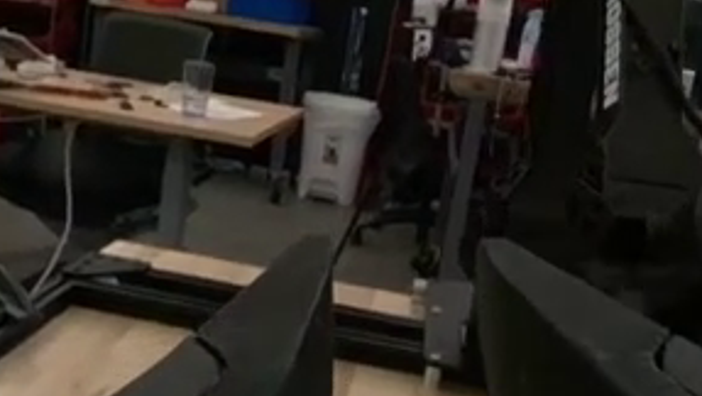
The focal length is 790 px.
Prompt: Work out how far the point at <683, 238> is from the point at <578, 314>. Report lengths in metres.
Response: 0.30 m

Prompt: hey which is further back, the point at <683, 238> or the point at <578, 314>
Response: the point at <683, 238>

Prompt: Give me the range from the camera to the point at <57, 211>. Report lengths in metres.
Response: 2.60 m

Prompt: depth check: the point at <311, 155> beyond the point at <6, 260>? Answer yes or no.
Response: yes

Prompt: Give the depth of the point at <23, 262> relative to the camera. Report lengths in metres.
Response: 2.84 m

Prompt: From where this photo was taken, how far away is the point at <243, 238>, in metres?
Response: 3.56 m

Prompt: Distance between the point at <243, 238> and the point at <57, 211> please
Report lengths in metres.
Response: 1.09 m

